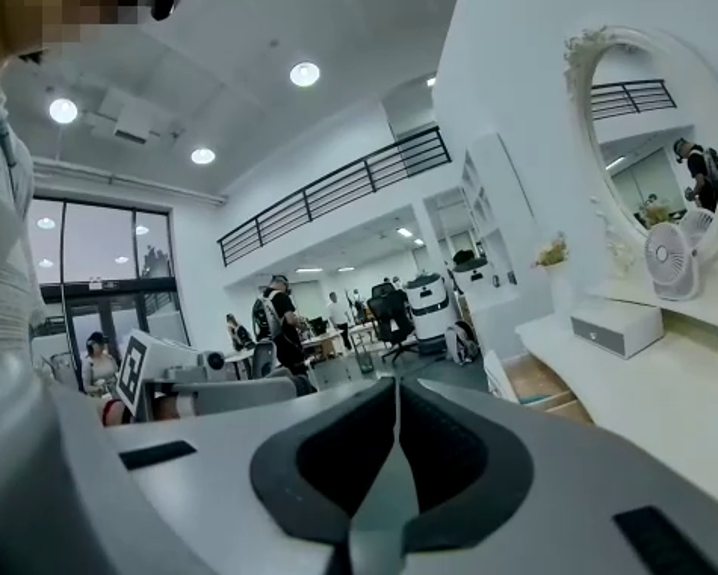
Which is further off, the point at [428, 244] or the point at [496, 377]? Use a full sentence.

Checking the point at [428, 244] against the point at [496, 377], the farther from the camera turns out to be the point at [428, 244].

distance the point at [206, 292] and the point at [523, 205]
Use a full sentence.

From the point at [206, 292] to the point at [523, 205] it is 6.35m.

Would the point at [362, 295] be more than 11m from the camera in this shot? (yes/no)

No

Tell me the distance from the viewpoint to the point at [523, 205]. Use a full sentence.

From where the picture was taken, the point at [523, 205] is about 1.20m away.

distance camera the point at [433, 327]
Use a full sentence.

In this image, the depth of the point at [433, 327] is roughly 2.92m.

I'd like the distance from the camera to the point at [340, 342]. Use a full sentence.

Looking through the camera, the point at [340, 342] is about 4.51m away.

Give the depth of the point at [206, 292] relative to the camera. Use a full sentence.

Looking through the camera, the point at [206, 292] is about 5.25m away.

